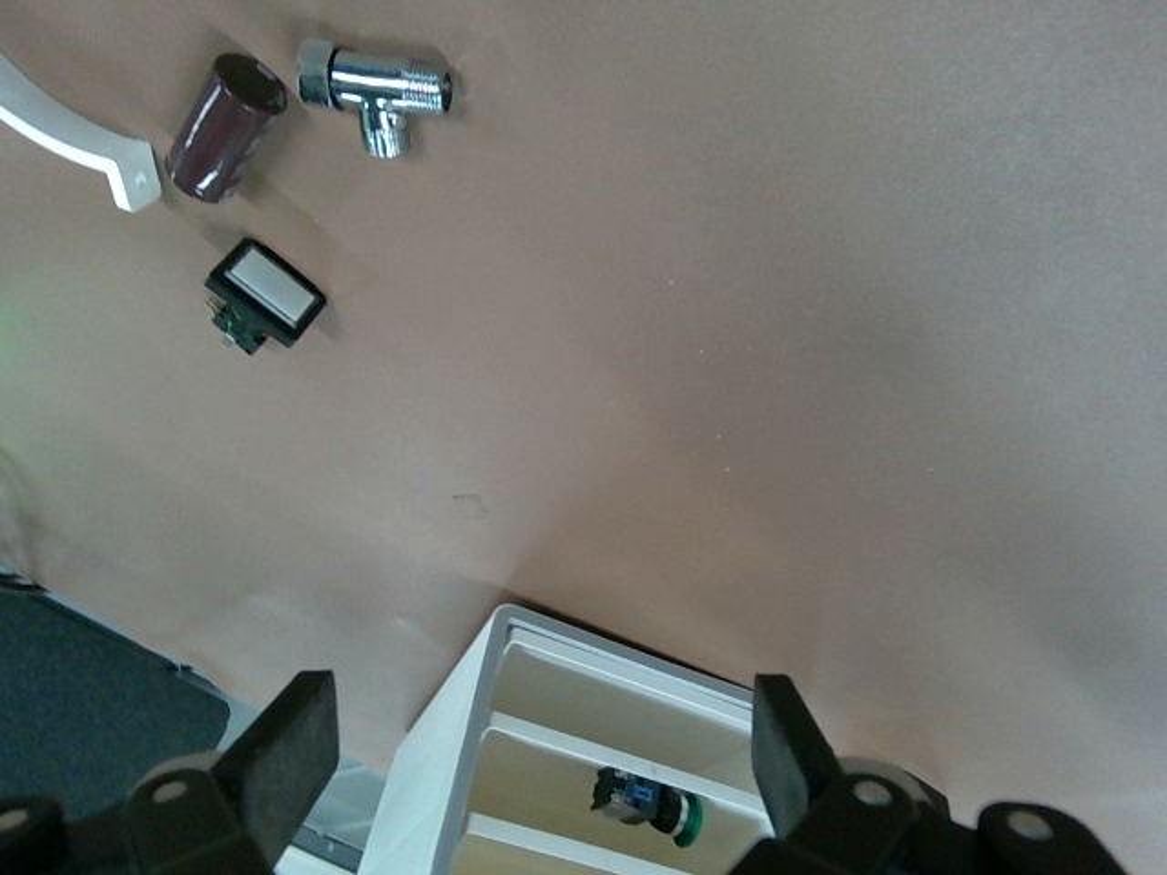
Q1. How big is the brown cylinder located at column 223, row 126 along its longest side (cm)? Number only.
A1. 6.6

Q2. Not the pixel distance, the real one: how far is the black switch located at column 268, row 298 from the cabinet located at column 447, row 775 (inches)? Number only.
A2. 12.7

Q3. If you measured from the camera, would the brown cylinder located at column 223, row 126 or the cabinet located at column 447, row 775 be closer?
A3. brown cylinder

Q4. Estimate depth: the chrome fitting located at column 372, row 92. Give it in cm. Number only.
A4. 27.7

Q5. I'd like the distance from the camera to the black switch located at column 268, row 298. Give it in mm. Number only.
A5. 352

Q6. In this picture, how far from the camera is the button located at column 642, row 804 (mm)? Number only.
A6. 509

